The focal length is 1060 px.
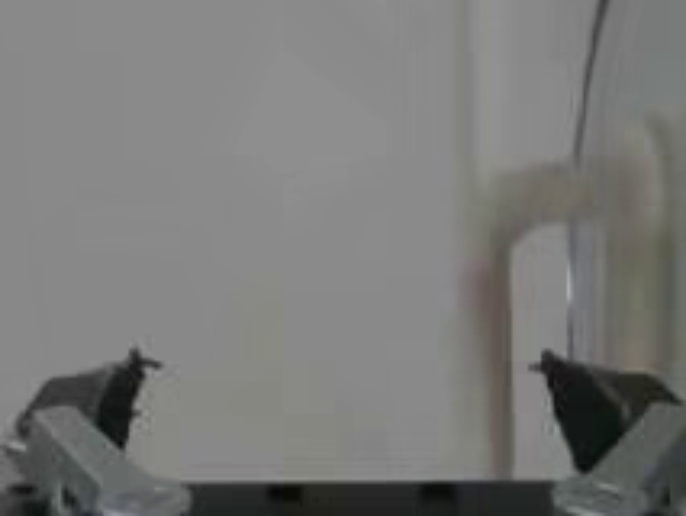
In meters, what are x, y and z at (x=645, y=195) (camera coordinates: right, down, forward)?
(0.088, -0.019, 0.316)

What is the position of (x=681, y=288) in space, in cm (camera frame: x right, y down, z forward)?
(9.4, 0.8, 30.3)

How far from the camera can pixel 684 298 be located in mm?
301

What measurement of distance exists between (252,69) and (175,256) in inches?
4.39

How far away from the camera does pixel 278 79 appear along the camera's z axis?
1.921 ft

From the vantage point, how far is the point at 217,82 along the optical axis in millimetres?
578

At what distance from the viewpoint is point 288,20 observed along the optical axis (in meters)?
0.581

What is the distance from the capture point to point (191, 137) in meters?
0.578

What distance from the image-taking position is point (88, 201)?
570 millimetres

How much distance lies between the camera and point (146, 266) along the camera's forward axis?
0.578 meters

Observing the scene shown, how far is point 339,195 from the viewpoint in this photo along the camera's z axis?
601mm

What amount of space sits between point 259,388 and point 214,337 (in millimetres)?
38

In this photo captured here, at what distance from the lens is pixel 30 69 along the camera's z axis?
56.0 cm

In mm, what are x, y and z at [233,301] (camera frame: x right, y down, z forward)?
(-61, 23, 591)
